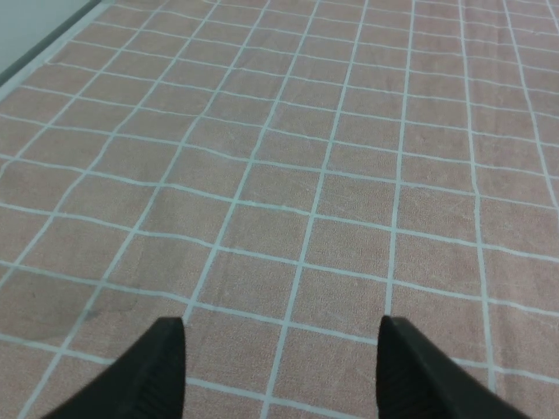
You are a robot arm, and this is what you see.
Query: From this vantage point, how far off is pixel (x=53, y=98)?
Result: 39.0 cm
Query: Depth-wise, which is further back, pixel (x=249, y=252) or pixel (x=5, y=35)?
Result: Pixel (x=5, y=35)
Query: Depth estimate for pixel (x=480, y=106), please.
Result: 42.6 cm
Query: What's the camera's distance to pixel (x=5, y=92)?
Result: 39.4 cm
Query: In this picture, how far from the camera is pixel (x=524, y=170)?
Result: 36.7 cm
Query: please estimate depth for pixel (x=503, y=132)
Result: 40.1 cm
